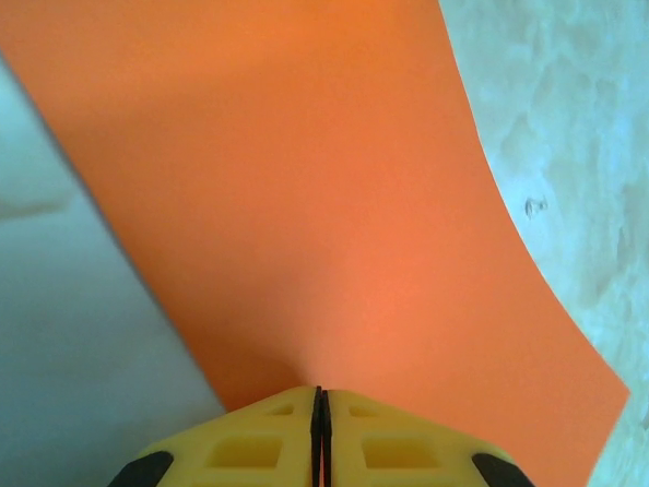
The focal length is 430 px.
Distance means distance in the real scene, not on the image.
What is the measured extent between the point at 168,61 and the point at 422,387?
0.099m

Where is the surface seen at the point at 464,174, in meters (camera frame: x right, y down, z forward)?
(0.040, -0.020, 0.124)

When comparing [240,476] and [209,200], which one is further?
[209,200]

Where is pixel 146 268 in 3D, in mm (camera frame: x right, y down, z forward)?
(-31, 4, 75)

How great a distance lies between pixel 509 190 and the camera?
137mm

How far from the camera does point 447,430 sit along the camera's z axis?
7.0 centimetres

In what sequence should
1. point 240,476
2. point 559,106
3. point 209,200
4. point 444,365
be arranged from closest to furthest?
1. point 240,476
2. point 209,200
3. point 444,365
4. point 559,106

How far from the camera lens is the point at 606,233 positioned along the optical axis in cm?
18.0

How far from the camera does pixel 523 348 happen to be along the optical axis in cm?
14.7

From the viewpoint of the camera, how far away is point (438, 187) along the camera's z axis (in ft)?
0.386

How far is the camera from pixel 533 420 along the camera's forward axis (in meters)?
0.153

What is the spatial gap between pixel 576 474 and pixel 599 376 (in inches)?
1.64

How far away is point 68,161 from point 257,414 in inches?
2.07

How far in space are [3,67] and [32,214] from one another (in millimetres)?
21

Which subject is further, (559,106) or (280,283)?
(559,106)

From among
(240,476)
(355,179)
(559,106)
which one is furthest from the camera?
(559,106)

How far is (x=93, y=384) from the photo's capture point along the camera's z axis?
0.230 feet

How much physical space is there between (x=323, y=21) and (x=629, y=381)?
21.6 centimetres

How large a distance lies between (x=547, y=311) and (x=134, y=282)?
0.463 ft

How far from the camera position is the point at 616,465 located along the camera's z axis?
199 mm

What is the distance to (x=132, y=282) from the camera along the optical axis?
0.073m

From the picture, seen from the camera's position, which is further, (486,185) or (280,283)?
(486,185)

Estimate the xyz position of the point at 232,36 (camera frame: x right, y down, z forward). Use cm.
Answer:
(-1.8, -3.9, 8.2)
